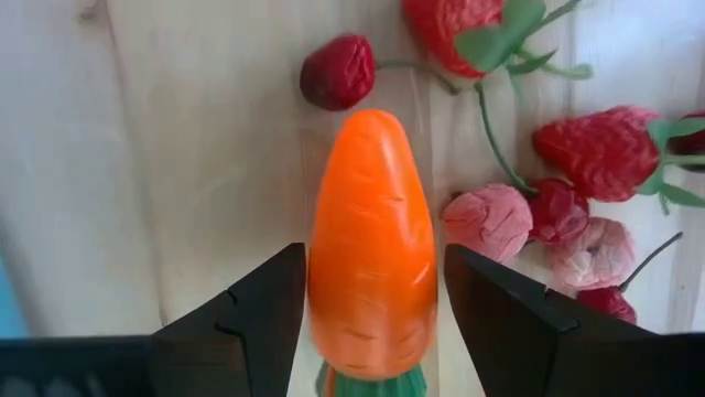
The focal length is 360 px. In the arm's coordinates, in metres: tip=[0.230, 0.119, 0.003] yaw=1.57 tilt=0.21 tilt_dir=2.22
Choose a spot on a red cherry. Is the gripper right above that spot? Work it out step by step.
Red cherry: at (559, 205)
Going straight down, the gripper lands at: (385, 259)
Gap right in the image ≈ 0.058 m
Gap up in the image ≈ 0.014 m
Image right, in the arm's axes = (cos(yaw), sin(yaw)) = (cos(1.57), sin(1.57)) = (0.001, 1.000)
Image up, in the arm's axes = (-sin(yaw), cos(yaw)) = (-1.000, 0.001)
Move = gap right × image right + gap up × image up = 0.058 × (0.001, 1.000) + 0.014 × (-1.000, 0.001) = (-0.014, 0.058) m
Target = tip + move = (0.230, 0.119) + (-0.014, 0.058) = (0.216, 0.177) m
Length of the move = √((-0.014)² + 0.058²) = 0.060 m
Lined up (within 0.02 m)? 0.060 ≥ 0.02, so no
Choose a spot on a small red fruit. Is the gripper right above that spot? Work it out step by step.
Small red fruit: at (336, 78)
Going straight down, the gripper lands at: (385, 259)
Gap right in the image ≈ -0.015 m
Gap up in the image ≈ 0.052 m
Image right, in the arm's axes = (cos(yaw), sin(yaw)) = (cos(1.57), sin(1.57)) = (0.001, 1.000)
Image up, in the arm's axes = (-sin(yaw), cos(yaw)) = (-1.000, 0.001)
Move = gap right × image right + gap up × image up = -0.015 × (0.001, 1.000) + 0.052 × (-1.000, 0.001) = (-0.052, -0.015) m
Target = tip + move = (0.230, 0.119) + (-0.052, -0.015) = (0.178, 0.104) m
Length of the move = √((-0.052)² + (-0.015)²) = 0.054 m
Lined up (within 0.02 m)? 0.054 ≥ 0.02, so no
